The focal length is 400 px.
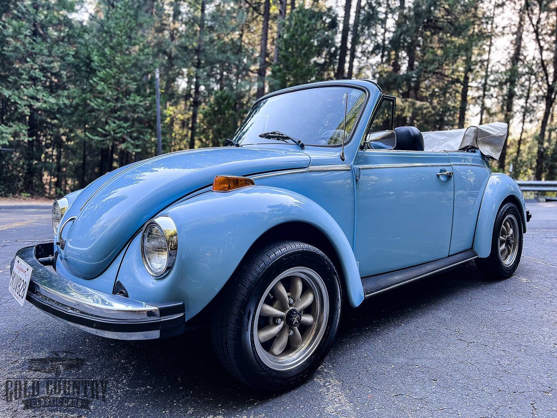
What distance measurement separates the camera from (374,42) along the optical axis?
20.9m

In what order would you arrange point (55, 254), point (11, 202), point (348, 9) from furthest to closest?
point (348, 9)
point (11, 202)
point (55, 254)

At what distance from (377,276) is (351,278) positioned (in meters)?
0.53

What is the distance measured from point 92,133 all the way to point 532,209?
61.8 ft

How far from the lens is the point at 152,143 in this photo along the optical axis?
20.8 m

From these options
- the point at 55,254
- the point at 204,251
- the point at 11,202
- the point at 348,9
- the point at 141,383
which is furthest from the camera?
the point at 348,9

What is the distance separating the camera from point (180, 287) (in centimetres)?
182

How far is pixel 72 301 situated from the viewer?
6.02 feet

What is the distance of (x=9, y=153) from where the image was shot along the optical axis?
60.5ft

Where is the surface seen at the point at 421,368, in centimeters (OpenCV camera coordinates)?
(86, 96, 238)

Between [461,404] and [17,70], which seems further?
[17,70]

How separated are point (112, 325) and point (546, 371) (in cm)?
244

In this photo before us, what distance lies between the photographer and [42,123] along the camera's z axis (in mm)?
19734

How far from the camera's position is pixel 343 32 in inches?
775

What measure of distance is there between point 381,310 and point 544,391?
1.34m

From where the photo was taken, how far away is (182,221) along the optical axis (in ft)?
6.05

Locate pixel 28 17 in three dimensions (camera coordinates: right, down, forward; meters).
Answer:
(-11.49, -8.80, 18.23)

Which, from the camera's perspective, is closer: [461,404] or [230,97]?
[461,404]

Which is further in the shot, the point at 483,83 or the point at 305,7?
the point at 483,83

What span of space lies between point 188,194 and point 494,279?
3.57m

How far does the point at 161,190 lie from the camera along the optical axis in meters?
2.11

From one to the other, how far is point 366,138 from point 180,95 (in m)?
23.6

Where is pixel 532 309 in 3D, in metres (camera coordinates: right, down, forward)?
(2.15, 0.85, 3.37)
